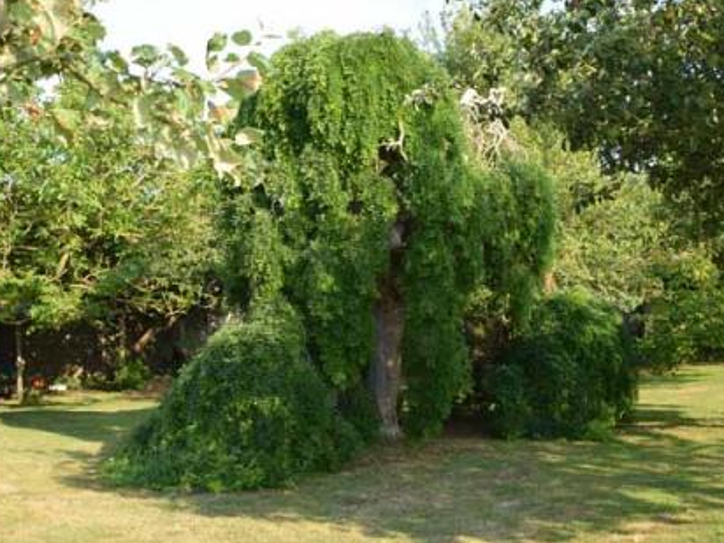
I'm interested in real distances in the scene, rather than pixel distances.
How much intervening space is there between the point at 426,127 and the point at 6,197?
9.84 m

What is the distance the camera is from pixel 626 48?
6.89 meters

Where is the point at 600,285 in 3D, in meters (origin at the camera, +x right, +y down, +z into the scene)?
(5.93, 0.35, 24.21)

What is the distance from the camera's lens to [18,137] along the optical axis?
58.2ft

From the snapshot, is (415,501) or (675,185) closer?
(675,185)

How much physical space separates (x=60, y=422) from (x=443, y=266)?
32.1 feet

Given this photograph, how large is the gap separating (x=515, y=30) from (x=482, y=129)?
25.9ft

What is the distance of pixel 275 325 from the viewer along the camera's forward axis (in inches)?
493

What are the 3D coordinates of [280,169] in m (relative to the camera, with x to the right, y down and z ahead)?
(-1.11, -1.38, 13.08)

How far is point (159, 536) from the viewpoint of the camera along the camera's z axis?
8.71 metres

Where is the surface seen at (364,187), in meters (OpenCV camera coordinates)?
(0.03, -1.14, 13.15)

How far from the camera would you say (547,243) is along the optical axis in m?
14.6

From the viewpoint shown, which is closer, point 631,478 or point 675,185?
point 675,185

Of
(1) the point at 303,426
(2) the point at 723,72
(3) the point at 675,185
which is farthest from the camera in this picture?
(1) the point at 303,426

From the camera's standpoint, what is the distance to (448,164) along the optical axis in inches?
534

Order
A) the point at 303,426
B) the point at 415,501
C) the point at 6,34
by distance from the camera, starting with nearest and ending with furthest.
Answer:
1. the point at 6,34
2. the point at 415,501
3. the point at 303,426

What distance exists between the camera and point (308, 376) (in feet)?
39.9

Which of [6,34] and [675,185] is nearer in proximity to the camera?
[6,34]

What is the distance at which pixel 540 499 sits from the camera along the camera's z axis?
1007 cm

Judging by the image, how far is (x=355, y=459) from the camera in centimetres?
1291

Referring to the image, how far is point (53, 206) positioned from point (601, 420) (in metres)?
11.4

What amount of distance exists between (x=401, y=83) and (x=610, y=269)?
1208cm

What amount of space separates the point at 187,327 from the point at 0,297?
37.1 ft
